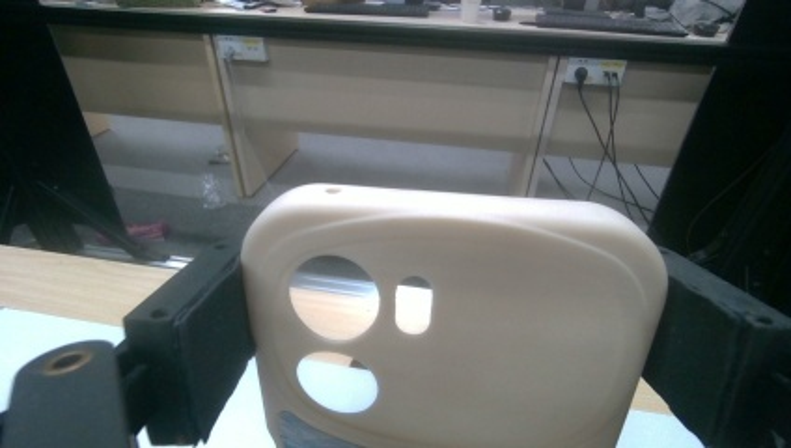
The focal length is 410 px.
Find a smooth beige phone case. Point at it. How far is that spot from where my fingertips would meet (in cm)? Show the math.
Where the fingertips would meet: at (427, 248), depth ≈ 11.2 cm
Smooth beige phone case: at (457, 327), depth ≈ 7.8 cm
Ahead = object depth − fingertip depth = 7.8 − 11.2 = -3.4 cm
Right of the fingertips ≈ 0.3 cm
Down from the fingertips ≈ 1.3 cm
Distance = √(ahead² + right² + down²) = √((-3.4)² + 0.3² + 1.3²) = 3.7 cm
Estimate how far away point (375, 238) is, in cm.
7.5
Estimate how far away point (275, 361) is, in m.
0.088
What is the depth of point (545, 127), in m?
1.377
